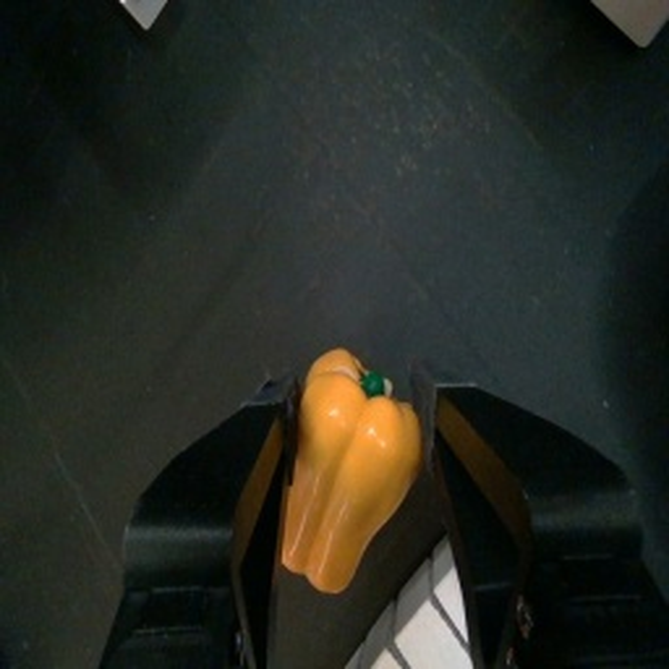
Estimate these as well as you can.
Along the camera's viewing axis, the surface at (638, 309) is 0.185 metres out.
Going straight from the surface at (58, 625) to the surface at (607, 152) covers 0.366 metres.
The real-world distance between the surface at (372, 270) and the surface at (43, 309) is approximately 0.208 metres.
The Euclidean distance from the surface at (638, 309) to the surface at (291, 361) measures 0.167 metres.
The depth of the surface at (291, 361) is 0.221 metres.
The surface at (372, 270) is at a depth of 0.212 metres.
